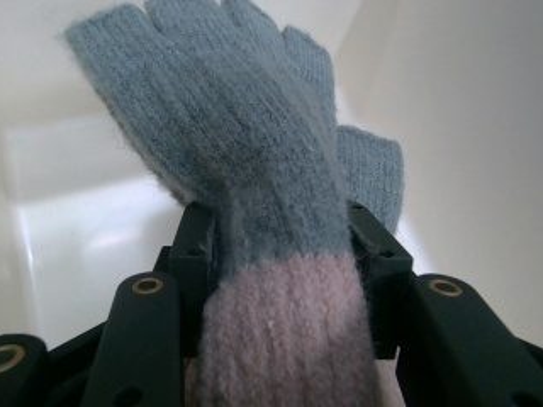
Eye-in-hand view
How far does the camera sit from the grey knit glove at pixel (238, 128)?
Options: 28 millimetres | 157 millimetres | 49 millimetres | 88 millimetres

88 millimetres

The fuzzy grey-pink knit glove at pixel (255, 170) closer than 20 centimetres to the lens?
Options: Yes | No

Yes

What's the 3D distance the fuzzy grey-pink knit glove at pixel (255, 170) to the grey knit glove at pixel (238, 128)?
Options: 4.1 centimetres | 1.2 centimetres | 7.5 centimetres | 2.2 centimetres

1.2 centimetres

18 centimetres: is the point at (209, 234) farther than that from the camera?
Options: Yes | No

No

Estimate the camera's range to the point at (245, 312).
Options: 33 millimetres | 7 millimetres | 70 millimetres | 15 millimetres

70 millimetres

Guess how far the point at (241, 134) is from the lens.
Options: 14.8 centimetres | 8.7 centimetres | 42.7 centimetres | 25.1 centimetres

8.7 centimetres

